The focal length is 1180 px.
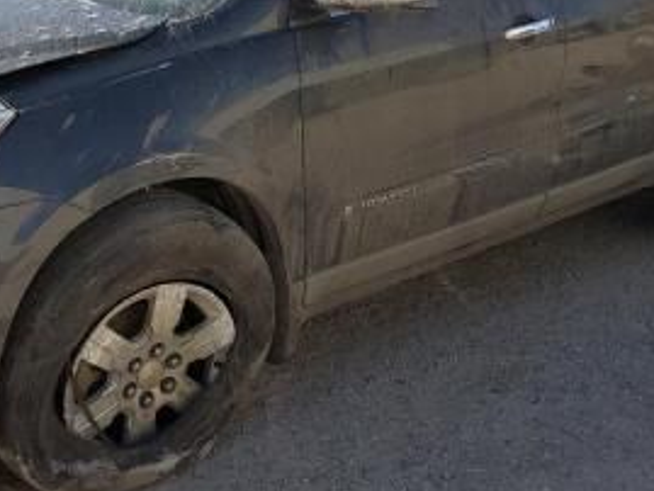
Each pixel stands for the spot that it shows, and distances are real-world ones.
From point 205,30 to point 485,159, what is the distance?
1159mm

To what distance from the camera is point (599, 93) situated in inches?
164

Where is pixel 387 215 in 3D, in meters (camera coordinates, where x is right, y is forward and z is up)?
(0.18, 3.54, 0.09)

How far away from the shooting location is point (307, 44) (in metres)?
3.20

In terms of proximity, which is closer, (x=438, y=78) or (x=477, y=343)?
(x=438, y=78)

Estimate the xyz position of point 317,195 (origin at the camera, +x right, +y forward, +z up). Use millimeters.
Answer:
(-29, 3310, 140)

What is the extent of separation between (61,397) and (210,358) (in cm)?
48

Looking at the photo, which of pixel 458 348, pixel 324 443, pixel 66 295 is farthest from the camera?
pixel 458 348

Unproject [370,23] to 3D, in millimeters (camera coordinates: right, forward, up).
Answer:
(124, 3361, 633)

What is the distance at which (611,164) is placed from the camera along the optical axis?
437 centimetres

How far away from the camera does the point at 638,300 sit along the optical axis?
4.62m

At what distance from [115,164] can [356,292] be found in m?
1.07

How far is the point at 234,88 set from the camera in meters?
3.02

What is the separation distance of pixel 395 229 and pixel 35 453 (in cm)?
129

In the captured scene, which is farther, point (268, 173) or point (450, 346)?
point (450, 346)

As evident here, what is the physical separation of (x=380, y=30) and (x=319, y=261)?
2.24 feet

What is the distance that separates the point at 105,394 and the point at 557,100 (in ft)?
6.07

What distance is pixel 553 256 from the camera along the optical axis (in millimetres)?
5018

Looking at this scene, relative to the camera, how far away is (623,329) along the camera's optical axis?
4362 mm

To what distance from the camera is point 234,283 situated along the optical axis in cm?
316

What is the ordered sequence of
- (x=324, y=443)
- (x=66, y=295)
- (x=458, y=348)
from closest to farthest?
1. (x=66, y=295)
2. (x=324, y=443)
3. (x=458, y=348)

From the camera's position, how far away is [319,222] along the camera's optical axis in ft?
11.0

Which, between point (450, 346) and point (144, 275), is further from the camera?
point (450, 346)
